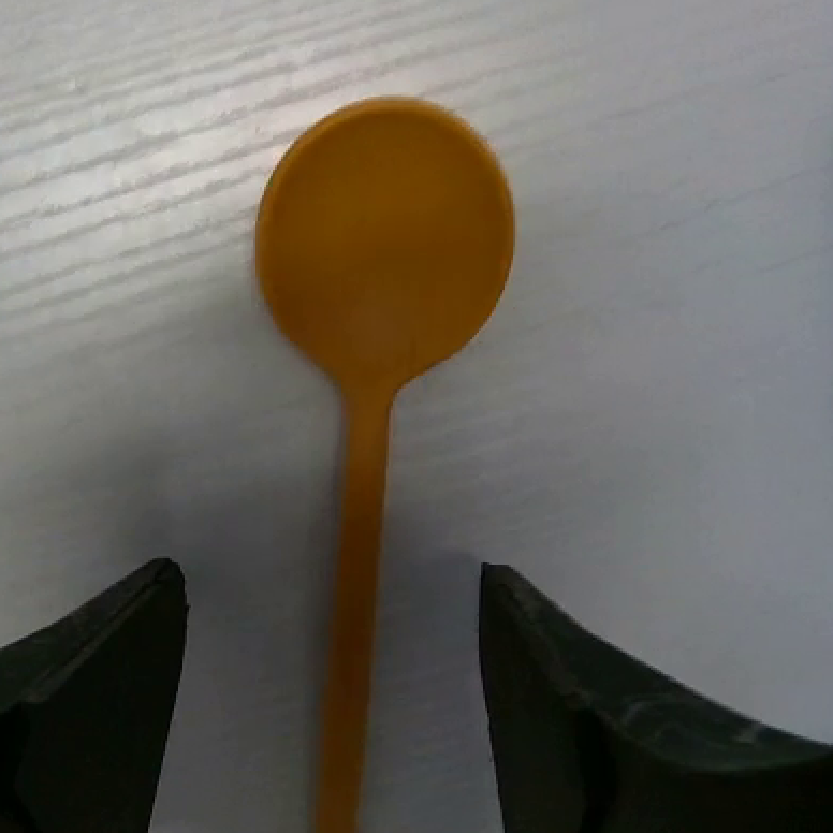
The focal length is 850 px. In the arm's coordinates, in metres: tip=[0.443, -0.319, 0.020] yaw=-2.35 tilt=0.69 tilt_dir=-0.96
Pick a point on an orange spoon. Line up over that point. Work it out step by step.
Orange spoon: pixel (387, 209)
Where the gripper would land: (325, 569)
Error right in the picture ≈ 0.008 m
Error up in the picture ≈ 0.061 m
Picture right, in the arm's axes = (cos(yaw), sin(yaw)) = (cos(-2.35), sin(-2.35)) = (-0.703, -0.711)
Picture up, in the arm's axes = (-sin(yaw), cos(yaw)) = (0.711, -0.703)
Move = error right × picture right + error up × picture up = 0.008 × (-0.703, -0.711) + 0.061 × (0.711, -0.703) = (0.038, -0.049) m
New position = tip + move = (0.443, -0.319) + (0.038, -0.049) = (0.481, -0.368) m
Length of the move = √(0.038² + (-0.049)²) = 0.062 m
Lined up already (within 0.02 m)? 0.062 ≥ 0.02, so no
